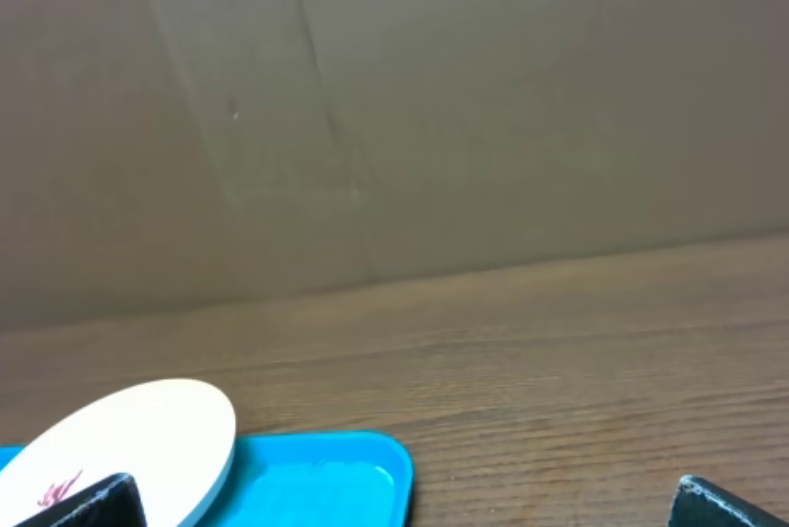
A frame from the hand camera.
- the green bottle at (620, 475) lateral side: not in the image
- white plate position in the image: (122, 448)
